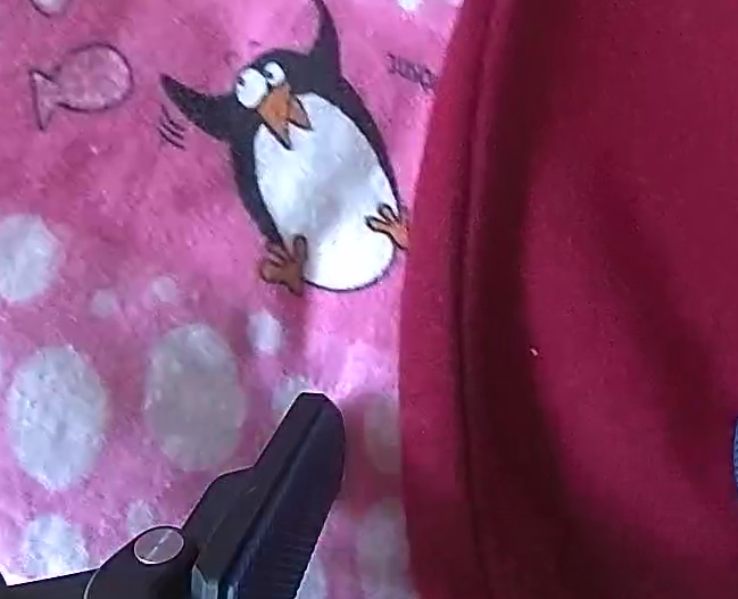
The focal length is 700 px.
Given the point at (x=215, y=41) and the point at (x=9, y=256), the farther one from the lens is the point at (x=215, y=41).
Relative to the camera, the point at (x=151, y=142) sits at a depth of 0.123 m.
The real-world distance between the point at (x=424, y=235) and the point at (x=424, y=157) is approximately 0.016 m.
